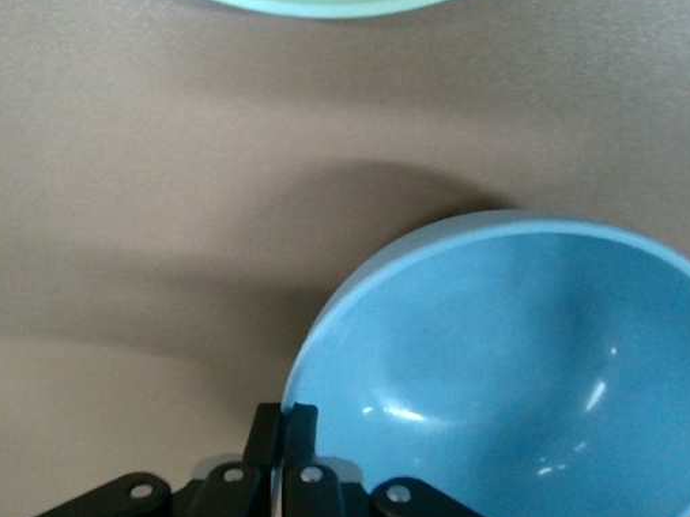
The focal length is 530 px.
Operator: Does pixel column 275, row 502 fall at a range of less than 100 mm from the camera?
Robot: no
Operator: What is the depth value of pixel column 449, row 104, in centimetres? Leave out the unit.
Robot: 16.8
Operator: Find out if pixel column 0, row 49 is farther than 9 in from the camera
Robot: no
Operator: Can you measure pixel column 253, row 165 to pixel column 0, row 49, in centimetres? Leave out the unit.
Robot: 8.4
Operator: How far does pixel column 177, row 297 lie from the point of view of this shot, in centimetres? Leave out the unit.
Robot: 19.5
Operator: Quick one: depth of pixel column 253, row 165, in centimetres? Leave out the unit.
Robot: 17.4
